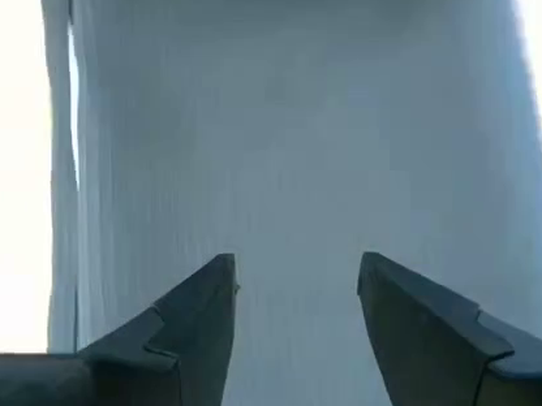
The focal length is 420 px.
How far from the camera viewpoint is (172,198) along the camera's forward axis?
0.17m

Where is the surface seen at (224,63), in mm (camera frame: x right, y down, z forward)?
(-20, -59, 175)

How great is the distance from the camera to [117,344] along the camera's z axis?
61 millimetres

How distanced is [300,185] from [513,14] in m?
0.11

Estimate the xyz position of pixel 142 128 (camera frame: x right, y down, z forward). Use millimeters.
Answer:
(-53, -31, 172)

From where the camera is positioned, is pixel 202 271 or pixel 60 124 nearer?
pixel 202 271

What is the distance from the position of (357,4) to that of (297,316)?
128 mm

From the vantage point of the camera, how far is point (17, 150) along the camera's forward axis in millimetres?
173

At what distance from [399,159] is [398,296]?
9.1cm

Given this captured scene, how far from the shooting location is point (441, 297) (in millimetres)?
79

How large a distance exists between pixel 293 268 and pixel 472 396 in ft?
0.33

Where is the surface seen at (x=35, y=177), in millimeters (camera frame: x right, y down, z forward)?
(-99, -11, 171)

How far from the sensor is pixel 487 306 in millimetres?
147

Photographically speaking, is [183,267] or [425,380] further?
[183,267]

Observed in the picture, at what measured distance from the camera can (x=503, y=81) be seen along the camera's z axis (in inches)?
6.38

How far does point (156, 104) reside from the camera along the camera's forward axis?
0.17 meters

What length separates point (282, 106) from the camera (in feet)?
0.56

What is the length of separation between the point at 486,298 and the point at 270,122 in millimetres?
101

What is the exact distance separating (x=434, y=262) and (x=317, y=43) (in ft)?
0.32

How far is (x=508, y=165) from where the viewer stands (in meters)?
0.16
